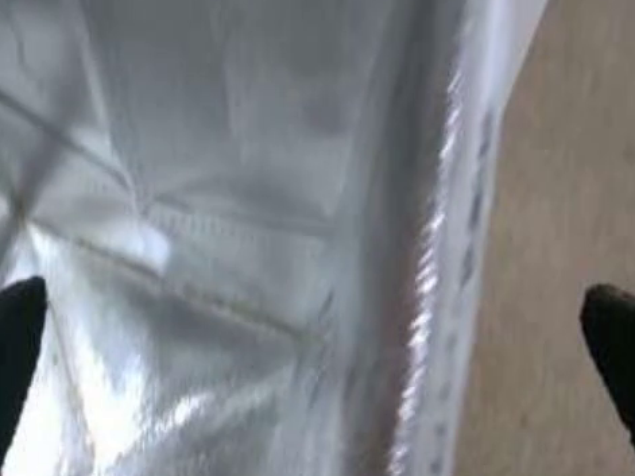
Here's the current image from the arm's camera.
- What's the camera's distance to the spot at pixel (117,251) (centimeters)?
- ~34.7cm
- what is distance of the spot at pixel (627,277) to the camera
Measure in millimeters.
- ~377mm
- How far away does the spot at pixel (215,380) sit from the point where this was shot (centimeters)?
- ~33.8cm
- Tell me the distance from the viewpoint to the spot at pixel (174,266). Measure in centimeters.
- ~34.2cm
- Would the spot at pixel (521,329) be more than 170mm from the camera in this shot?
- yes
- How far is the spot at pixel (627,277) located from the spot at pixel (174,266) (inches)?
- ~9.8in
